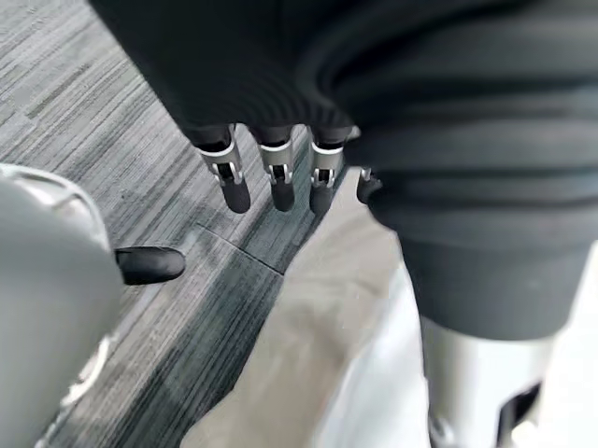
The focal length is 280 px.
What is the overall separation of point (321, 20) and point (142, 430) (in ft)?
1.908

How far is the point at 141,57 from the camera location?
0.067 meters

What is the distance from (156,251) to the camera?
46.7 cm

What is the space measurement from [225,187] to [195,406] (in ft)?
1.516

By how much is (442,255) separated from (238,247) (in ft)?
1.601

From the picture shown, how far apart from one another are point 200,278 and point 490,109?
505 millimetres

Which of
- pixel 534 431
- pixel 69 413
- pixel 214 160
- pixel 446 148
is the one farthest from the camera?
pixel 69 413

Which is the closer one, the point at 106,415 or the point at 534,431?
the point at 534,431

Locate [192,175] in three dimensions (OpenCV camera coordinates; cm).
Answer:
(-21.1, -10.6, 52.1)

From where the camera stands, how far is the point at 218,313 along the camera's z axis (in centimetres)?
49.3

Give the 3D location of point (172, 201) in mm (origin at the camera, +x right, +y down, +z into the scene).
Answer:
(-237, -56, 501)

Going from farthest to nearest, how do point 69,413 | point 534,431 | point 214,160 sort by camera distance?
point 69,413 > point 214,160 > point 534,431

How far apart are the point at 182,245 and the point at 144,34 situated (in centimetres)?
47.4

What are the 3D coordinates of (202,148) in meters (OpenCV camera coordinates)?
(-0.048, -0.038, 0.129)

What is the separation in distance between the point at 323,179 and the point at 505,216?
0.120 metres

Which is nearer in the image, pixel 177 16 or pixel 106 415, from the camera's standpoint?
pixel 177 16

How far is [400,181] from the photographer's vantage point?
0.060 m

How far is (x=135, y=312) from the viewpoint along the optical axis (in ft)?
1.505

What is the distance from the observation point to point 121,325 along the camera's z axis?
0.450 metres

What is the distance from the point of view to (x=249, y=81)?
0.224ft

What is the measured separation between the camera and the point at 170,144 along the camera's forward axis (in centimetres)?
52.0

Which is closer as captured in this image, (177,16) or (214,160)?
(177,16)

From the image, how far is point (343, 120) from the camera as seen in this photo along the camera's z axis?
7.6 cm
